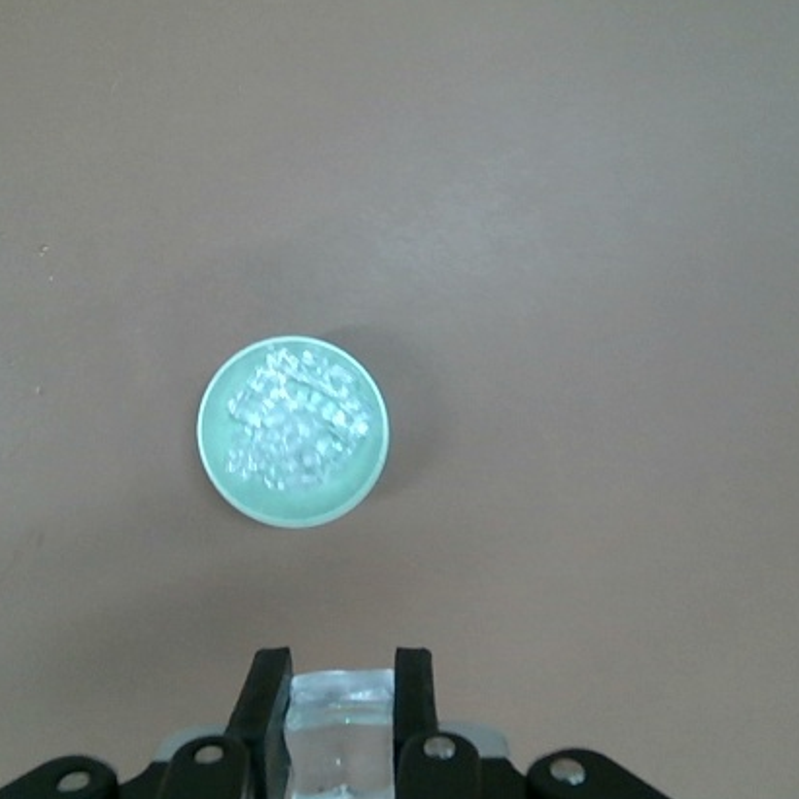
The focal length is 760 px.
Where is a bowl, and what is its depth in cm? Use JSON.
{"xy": [292, 430], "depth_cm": 55.3}
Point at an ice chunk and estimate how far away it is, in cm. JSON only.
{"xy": [339, 753], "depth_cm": 14.5}
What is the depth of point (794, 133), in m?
0.563
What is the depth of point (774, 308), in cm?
57.7
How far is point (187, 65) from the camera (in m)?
0.546
